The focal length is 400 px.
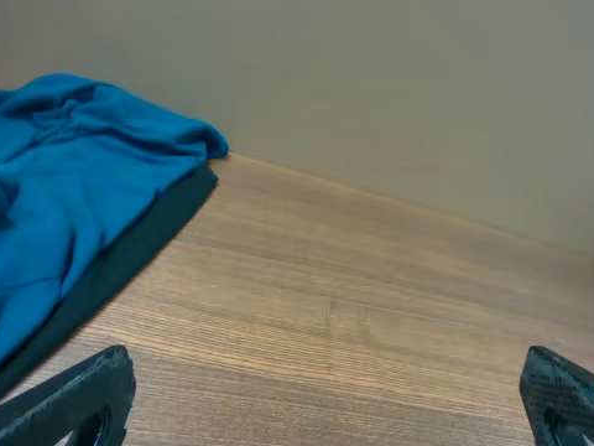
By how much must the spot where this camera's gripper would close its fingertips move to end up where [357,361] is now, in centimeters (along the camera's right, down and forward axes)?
(4.3, 8.1, 23.5)

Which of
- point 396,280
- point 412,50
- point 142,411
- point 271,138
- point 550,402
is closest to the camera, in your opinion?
point 550,402

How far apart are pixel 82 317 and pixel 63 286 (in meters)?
0.028

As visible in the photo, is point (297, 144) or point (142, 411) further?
point (297, 144)

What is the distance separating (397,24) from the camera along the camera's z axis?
0.500 metres

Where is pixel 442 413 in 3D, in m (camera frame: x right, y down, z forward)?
(0.115, 0.150, 0.307)

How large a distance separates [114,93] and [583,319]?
654 mm

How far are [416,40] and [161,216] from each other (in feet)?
1.253

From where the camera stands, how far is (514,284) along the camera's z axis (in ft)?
1.686

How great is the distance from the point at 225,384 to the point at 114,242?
16.5 cm

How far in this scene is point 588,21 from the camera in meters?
0.482

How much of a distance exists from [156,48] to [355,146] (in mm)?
296

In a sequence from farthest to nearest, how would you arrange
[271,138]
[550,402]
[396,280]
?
1. [271,138]
2. [396,280]
3. [550,402]

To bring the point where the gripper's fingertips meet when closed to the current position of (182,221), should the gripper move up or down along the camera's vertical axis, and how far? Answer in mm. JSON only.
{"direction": "up", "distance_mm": 36}

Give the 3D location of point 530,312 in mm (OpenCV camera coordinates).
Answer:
(286, 110, 467)

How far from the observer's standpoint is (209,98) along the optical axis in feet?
1.849

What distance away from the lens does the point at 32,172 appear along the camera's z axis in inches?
14.83

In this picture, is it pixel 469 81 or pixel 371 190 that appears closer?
pixel 469 81

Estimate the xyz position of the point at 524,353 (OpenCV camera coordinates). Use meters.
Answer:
(0.237, 0.136, 0.397)

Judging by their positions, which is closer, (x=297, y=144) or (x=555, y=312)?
(x=555, y=312)

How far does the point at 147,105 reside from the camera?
52.3 cm

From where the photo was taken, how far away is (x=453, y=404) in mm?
317

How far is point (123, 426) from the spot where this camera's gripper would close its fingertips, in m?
0.049

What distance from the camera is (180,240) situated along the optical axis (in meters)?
0.397

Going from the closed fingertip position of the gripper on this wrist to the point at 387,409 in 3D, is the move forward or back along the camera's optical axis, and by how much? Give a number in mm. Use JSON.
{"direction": "forward", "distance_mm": 202}

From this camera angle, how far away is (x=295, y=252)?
1.432 ft

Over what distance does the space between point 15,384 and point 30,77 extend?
1.520 feet
